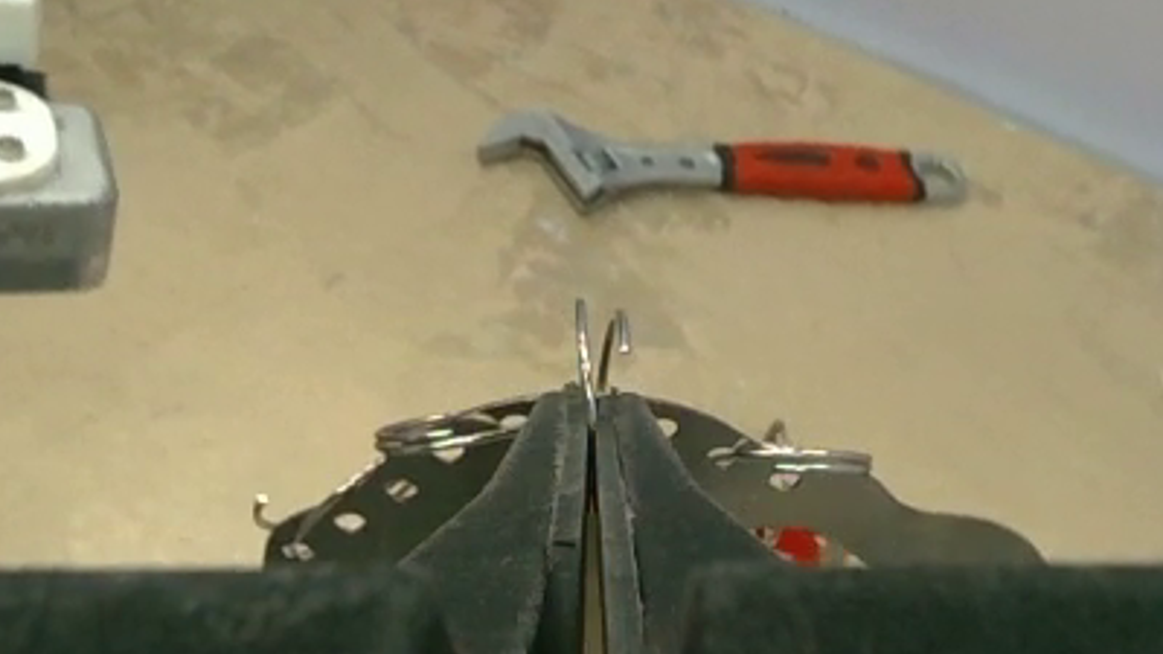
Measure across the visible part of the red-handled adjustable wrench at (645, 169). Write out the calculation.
True span ~ 25.1 cm
Edge pixels: (478, 152), (955, 202)
Span in the image = sqrt((955 - 478)**2 + (202 - 152)**2) = 480 px
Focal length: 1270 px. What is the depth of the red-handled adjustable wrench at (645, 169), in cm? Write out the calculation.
Distance from the camera = focal length * true span / span in the image = 1270 * 25.1 / 480 = 66.4 cm
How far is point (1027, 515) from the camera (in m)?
0.52
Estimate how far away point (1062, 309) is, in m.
0.62
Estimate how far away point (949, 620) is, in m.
0.04
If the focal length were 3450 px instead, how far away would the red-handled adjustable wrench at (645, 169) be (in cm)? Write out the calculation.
Distance from the camera = focal length * true span / span in the image = 3450 * 25.1 / 480 = 180.4 cm
